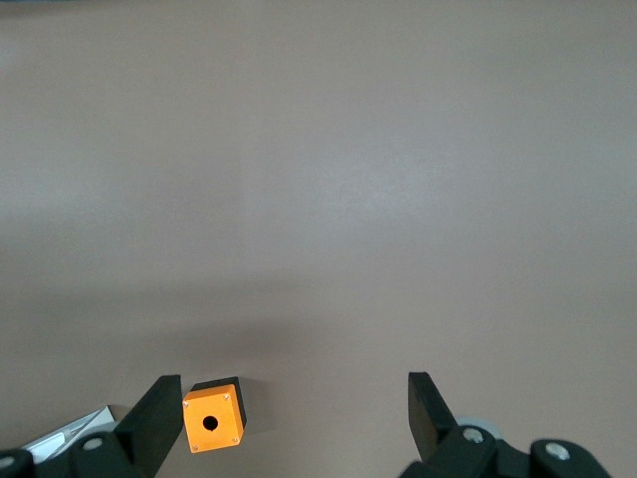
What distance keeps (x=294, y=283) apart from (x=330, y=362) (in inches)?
5.54

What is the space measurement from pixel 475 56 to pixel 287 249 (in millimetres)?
419

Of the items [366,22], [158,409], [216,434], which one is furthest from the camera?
[366,22]

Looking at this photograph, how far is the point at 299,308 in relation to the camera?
608 millimetres

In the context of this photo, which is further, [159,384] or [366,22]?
[366,22]

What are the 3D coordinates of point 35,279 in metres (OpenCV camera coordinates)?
(-0.448, 0.061, 0.598)

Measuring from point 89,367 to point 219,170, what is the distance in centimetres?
37.6

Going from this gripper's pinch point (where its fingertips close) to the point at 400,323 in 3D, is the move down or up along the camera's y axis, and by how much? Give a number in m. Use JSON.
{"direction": "down", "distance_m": 0.071}

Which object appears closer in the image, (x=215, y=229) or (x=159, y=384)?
(x=159, y=384)

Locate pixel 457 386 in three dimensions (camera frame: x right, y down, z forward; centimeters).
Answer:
(22.0, 23.6, 61.8)

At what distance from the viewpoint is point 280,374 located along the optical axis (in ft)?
2.012

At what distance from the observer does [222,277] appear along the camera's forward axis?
0.604 m

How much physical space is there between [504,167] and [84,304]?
695mm

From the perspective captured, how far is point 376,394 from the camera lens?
2.025 feet

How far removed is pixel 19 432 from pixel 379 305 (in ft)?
1.993

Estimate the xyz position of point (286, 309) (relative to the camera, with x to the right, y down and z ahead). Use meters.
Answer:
(-0.055, 0.108, 0.608)

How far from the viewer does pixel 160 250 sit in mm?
600

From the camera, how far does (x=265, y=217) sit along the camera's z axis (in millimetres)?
600

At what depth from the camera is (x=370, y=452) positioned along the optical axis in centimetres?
62.2

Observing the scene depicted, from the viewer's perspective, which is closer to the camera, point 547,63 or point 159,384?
point 159,384

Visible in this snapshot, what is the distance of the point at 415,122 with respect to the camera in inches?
23.51

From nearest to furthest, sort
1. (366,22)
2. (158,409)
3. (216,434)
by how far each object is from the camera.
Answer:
1. (158,409)
2. (216,434)
3. (366,22)

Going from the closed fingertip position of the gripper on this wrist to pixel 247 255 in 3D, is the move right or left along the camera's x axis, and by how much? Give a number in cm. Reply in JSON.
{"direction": "left", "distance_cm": 10.4}

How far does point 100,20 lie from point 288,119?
0.323 m

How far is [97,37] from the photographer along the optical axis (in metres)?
0.583

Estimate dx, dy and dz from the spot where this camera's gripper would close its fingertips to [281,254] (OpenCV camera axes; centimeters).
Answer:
(-5.1, -3.8, 44.0)

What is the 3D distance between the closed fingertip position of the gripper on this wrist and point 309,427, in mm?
515
